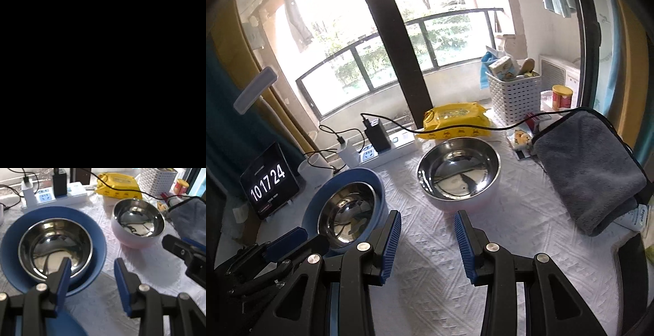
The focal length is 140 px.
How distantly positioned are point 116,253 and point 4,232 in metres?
0.272

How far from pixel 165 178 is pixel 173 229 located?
0.162 meters

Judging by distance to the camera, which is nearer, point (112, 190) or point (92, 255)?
point (92, 255)

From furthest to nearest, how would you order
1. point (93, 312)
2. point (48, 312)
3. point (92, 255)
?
point (93, 312) → point (92, 255) → point (48, 312)

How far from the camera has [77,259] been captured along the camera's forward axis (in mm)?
223

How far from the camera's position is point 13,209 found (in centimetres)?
31.0

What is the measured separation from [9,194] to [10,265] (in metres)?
0.296

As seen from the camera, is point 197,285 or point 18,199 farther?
point 18,199

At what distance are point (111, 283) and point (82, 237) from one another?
104 mm

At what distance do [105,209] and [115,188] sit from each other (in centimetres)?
6.5

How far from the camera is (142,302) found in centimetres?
7.8

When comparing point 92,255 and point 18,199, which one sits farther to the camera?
point 18,199

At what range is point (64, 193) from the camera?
1.081 ft

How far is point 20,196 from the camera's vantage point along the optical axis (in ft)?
1.014

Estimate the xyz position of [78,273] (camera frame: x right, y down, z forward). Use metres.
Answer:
(-0.033, 0.031, 0.188)

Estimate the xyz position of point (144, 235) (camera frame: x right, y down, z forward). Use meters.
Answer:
(0.087, -0.033, 0.278)

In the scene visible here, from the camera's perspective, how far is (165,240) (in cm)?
15.0

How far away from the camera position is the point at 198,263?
81mm

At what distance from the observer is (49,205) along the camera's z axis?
322mm

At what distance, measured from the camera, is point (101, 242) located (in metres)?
0.213

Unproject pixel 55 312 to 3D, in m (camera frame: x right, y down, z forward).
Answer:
(-0.026, 0.036, 0.071)

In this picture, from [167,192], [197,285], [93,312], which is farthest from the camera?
[167,192]

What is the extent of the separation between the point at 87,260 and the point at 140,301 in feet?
0.425
